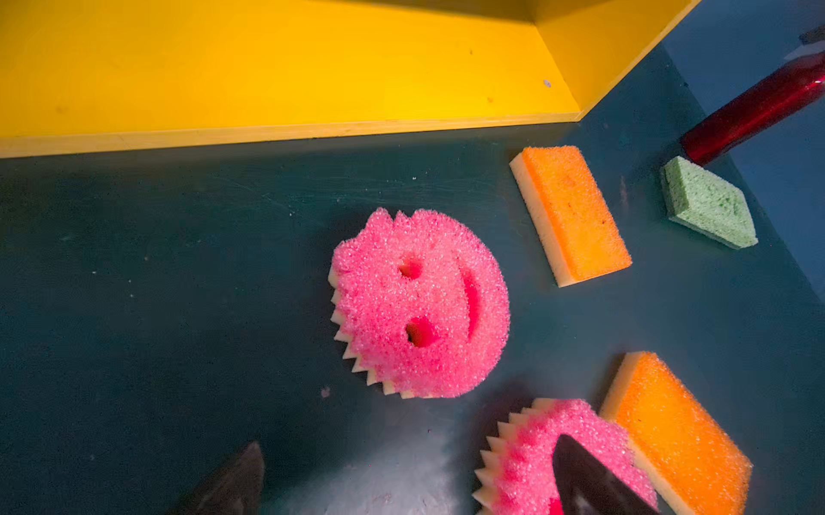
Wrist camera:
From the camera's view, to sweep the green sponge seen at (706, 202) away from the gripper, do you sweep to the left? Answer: No
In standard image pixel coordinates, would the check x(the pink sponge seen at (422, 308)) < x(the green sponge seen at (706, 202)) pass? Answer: Yes
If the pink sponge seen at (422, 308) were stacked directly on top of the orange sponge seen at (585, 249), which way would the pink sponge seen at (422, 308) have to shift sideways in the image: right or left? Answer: Right
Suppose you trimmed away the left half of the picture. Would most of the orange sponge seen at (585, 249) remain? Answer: Yes
